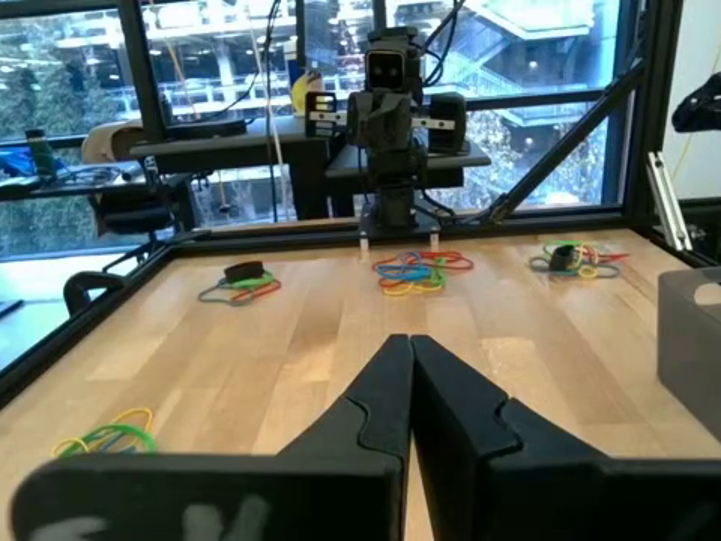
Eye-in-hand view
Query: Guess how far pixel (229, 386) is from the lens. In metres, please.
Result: That's 0.43 m.
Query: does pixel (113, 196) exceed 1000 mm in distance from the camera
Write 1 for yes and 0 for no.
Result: 1
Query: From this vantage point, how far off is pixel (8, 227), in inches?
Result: About 136 in.
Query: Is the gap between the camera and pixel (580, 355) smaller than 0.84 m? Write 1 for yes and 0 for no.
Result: 1
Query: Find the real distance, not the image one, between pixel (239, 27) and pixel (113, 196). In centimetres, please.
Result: I'd say 148 cm.
